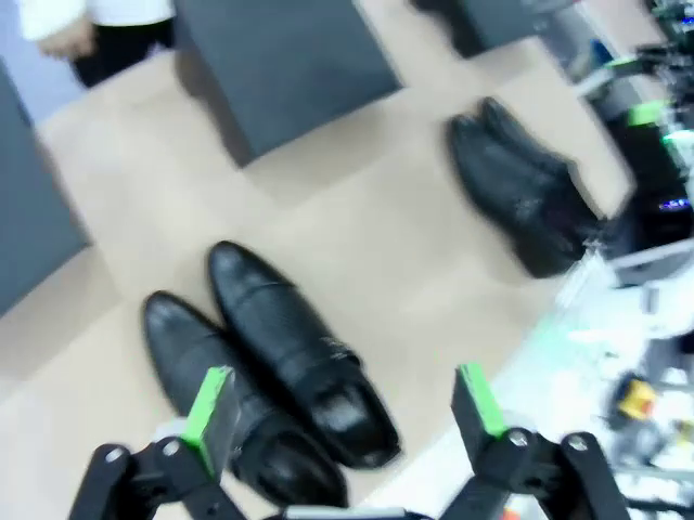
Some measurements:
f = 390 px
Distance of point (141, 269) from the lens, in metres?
About 0.368 metres

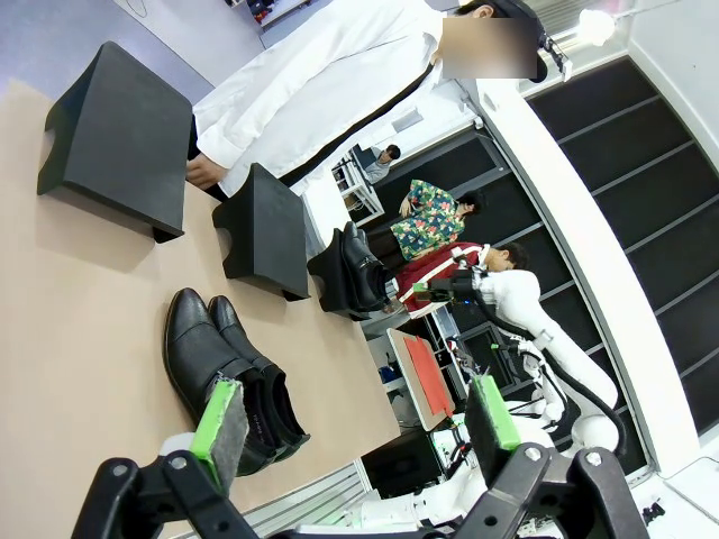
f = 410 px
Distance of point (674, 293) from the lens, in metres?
About 3.555 metres

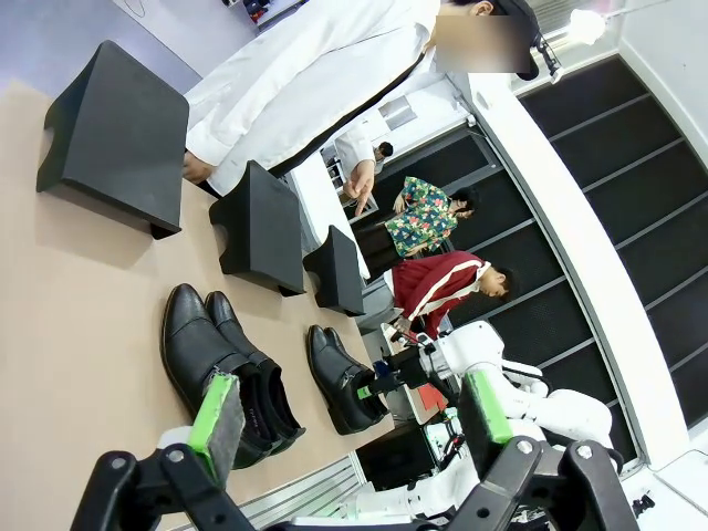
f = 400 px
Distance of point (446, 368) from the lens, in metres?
About 0.843 metres

